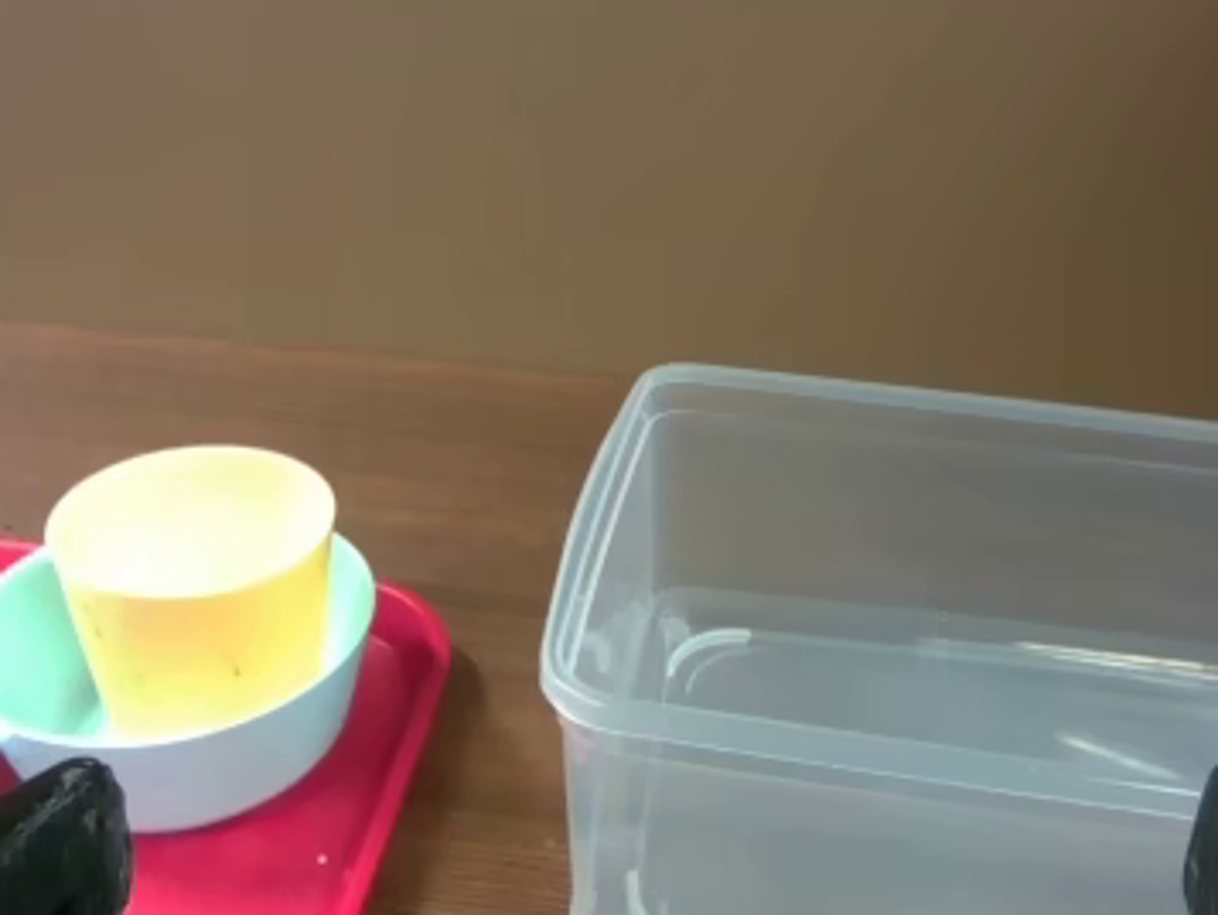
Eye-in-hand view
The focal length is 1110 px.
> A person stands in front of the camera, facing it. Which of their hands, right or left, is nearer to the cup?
right
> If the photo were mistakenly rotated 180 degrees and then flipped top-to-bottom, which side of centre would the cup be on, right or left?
right
